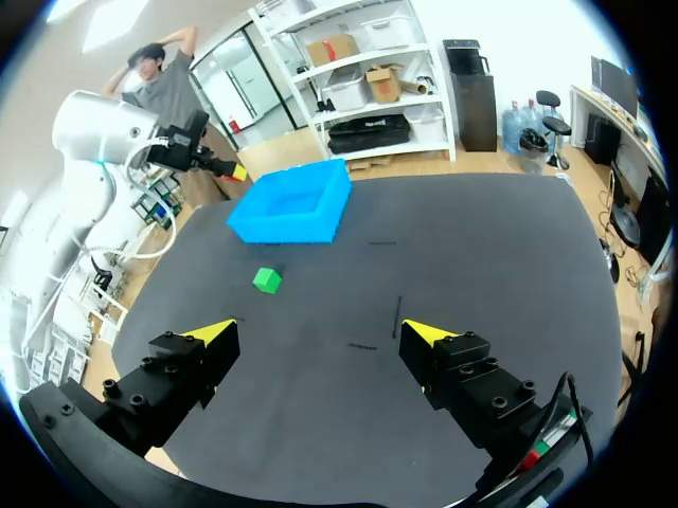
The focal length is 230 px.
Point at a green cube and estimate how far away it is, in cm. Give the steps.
Location: (267, 278)
Opposite edges: (255, 275), (280, 285)
Apparent span = sqrt((280 - 255)^2 + (285 - 275)^2) = 27 px
Real span: about 4.5 cm
Depth = focal length * real span / apparent span = 230 * 4.5 / 27 = 38.3 cm
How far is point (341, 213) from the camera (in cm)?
42.3
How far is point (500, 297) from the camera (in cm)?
21.3
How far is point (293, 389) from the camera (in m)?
0.242
